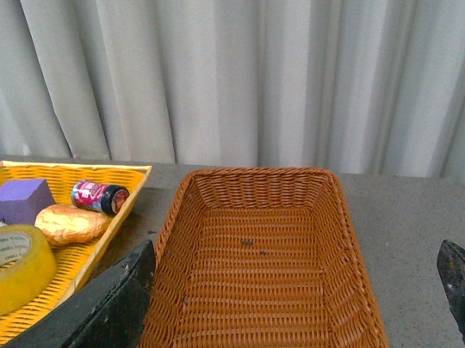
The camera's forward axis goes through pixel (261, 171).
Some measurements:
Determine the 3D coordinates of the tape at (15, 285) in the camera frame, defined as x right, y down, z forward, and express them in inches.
-11.1, 5.2, 15.3
